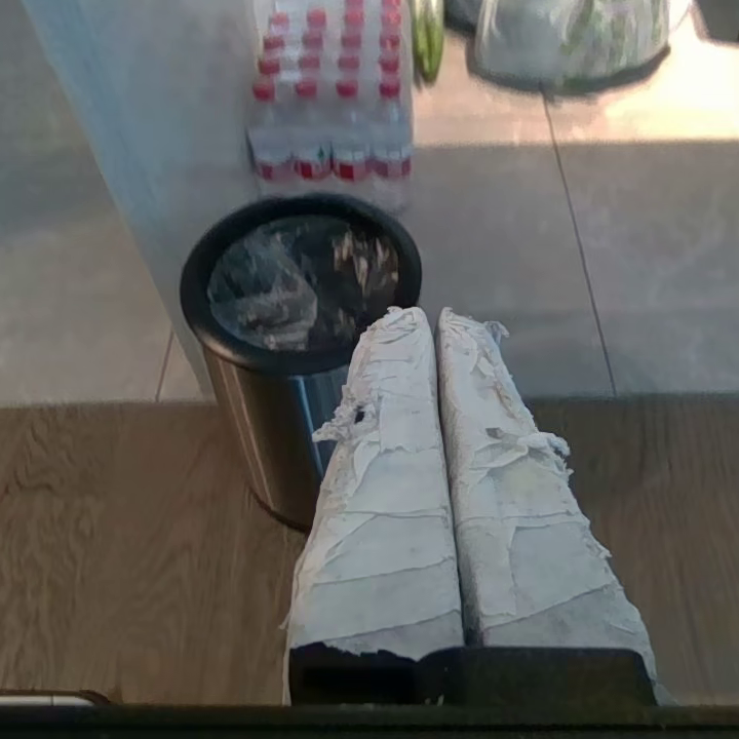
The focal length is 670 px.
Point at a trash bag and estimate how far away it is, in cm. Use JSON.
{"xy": [555, 44], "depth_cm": 122.0}
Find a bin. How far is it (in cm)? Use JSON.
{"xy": [276, 383], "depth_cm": 52.8}
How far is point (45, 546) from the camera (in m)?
0.793
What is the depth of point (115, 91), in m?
0.555
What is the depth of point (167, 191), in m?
0.674
